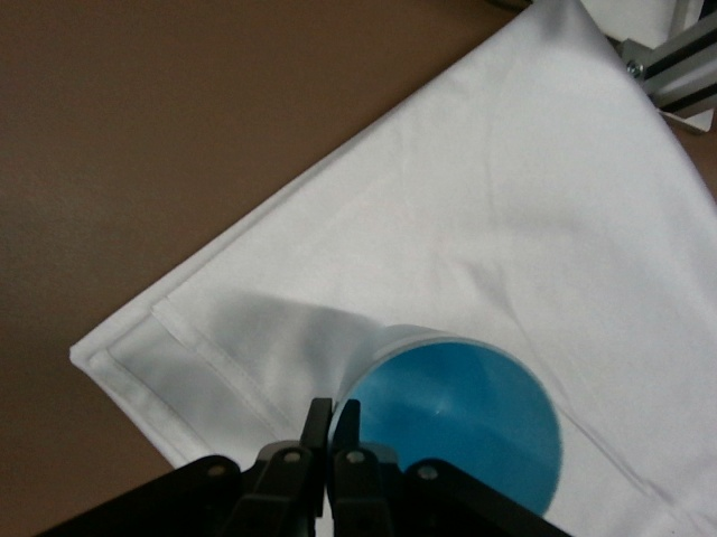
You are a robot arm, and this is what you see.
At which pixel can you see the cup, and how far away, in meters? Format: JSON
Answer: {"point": [459, 424], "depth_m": 0.200}
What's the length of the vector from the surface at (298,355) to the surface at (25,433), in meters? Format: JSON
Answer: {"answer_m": 0.143}
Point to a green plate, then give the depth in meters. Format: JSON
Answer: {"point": null, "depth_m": null}
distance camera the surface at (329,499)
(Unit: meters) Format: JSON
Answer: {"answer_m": 0.113}
